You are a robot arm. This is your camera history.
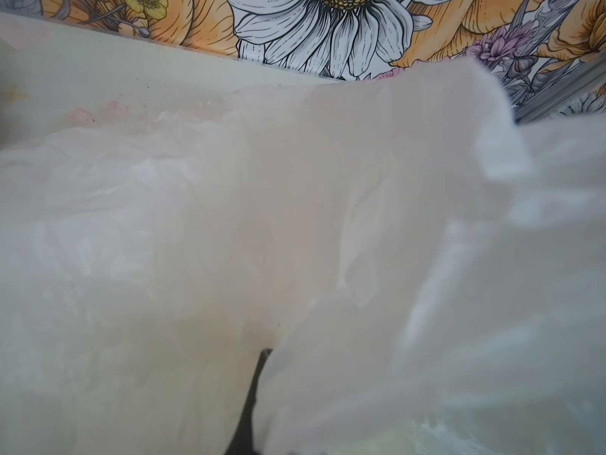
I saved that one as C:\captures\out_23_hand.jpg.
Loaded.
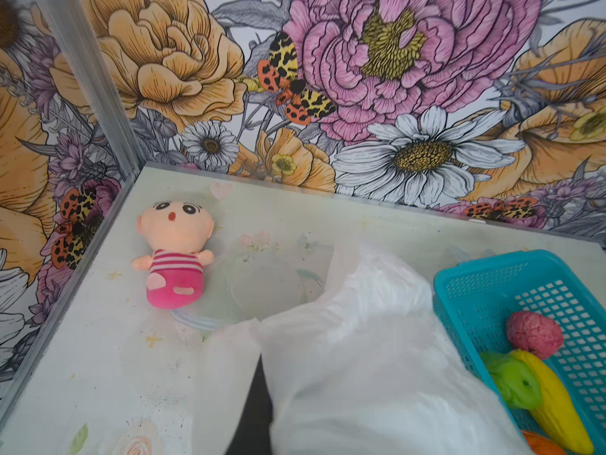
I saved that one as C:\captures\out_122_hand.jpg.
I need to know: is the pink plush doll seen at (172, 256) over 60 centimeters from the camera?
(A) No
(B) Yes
A

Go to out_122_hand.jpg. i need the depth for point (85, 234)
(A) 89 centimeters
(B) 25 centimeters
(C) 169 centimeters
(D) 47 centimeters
D

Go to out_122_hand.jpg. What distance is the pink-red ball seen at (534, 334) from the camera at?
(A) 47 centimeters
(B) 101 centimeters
A

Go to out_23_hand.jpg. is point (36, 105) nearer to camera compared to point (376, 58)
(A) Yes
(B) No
A

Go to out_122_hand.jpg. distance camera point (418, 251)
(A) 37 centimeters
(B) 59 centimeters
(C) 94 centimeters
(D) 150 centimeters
B

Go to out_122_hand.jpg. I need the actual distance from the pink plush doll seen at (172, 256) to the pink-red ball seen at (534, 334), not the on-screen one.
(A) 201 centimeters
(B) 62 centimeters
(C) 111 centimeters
B

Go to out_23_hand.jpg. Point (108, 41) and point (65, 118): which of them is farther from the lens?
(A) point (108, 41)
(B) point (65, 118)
A

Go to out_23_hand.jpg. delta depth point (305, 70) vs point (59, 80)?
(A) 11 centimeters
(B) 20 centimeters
B

